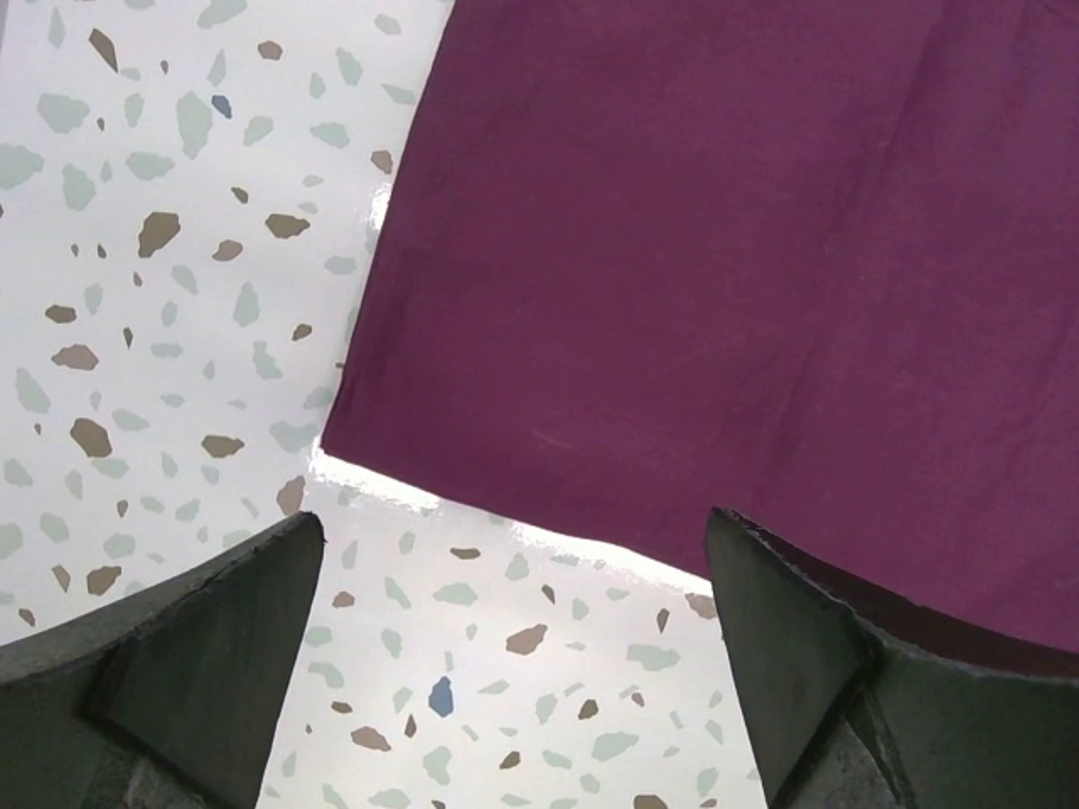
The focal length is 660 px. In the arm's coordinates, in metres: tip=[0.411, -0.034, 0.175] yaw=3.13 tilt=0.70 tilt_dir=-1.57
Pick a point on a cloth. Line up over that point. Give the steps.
Cloth: pixel (739, 253)
Spot straight below the gripper: (532, 417)
Gap right in the image ≈ 0.092 m
Gap up in the image ≈ 0.074 m
Image right, in the arm's axes = (cos(yaw), sin(yaw)) = (cos(3.13), sin(3.13)) = (-1.000, 0.012)
Image up, in the arm's axes = (-sin(yaw), cos(yaw)) = (-0.012, -1.000)
Move = gap right · image right + gap up · image up = 0.092 · (-1.000, 0.012) + 0.074 · (-0.012, -1.000) = (-0.093, -0.073) m
Target = tip + move = (0.411, -0.034) + (-0.093, -0.073) = (0.318, -0.107) m
Distance to move = √((-0.093)² + (-0.073)²) = 0.118 m
Lined up already (within 0.02 m)? 0.118 ≥ 0.02, so no
